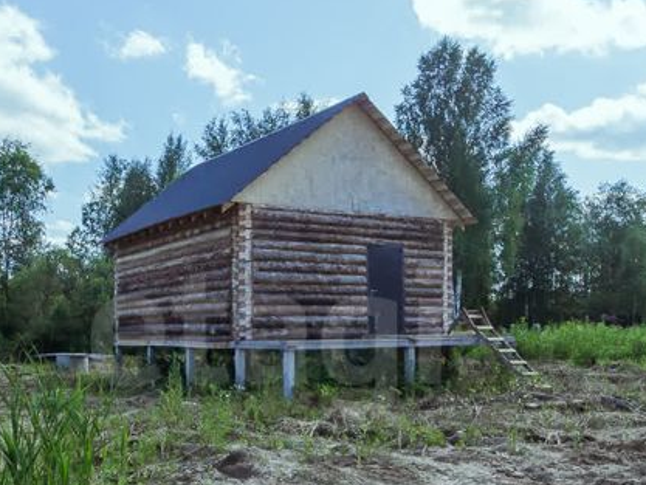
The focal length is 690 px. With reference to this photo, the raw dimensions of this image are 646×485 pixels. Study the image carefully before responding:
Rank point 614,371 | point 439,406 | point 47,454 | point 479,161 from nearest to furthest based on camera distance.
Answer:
point 47,454
point 439,406
point 614,371
point 479,161

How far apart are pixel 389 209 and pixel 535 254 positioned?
28885 millimetres

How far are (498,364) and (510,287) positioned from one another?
27.9m

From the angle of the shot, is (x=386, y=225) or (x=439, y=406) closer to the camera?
(x=439, y=406)

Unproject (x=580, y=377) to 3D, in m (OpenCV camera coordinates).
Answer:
(5.21, 2.80, 14.24)

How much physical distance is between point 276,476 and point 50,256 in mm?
24060

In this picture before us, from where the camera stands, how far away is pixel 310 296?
42.5ft

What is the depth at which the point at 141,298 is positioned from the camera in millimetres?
15599

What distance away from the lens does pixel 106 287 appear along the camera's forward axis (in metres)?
26.1

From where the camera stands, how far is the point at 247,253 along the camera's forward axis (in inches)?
480

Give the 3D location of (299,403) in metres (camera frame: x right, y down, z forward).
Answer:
(-0.36, 2.42, 10.05)

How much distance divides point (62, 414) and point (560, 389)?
9930 millimetres

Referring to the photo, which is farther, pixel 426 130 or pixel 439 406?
pixel 426 130

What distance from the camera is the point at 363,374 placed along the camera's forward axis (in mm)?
13324

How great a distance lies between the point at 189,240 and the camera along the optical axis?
541 inches

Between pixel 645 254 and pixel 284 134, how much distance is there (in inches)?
1309

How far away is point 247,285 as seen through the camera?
12098mm

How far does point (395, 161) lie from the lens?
1429cm

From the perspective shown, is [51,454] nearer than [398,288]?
Yes

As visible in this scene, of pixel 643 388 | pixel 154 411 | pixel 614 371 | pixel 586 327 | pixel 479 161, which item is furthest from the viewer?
pixel 479 161

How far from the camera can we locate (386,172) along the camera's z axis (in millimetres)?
14149

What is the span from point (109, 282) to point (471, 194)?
15.8 metres

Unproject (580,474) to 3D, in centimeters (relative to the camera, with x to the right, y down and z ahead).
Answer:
(228, 208, 608)
